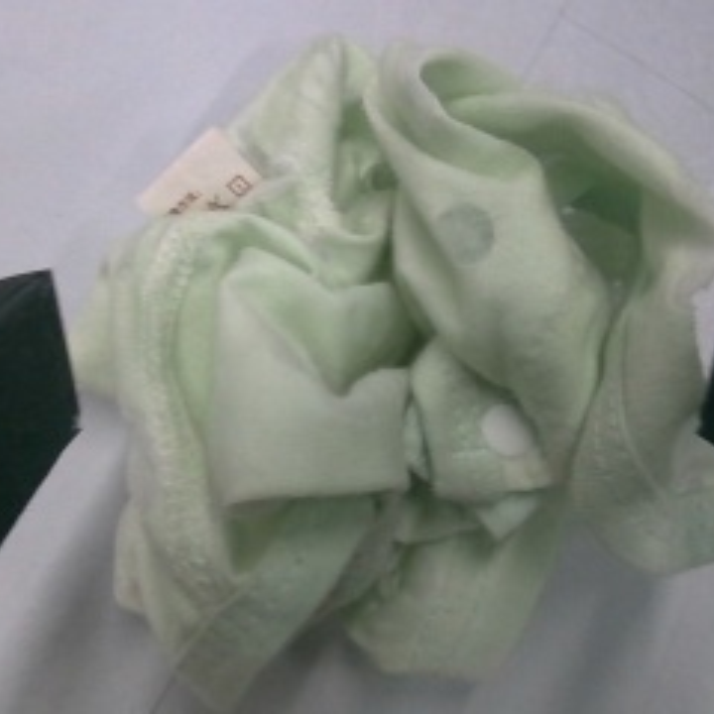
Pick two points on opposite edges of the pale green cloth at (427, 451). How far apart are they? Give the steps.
Real size ≈ 12.5 cm
Edge pixels: (338, 42), (476, 673)
Size in pixels = √((476 − 338)² + (673 − 42)²) = 646 px
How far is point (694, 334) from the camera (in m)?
0.08
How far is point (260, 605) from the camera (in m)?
0.09
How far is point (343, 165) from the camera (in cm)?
12.4
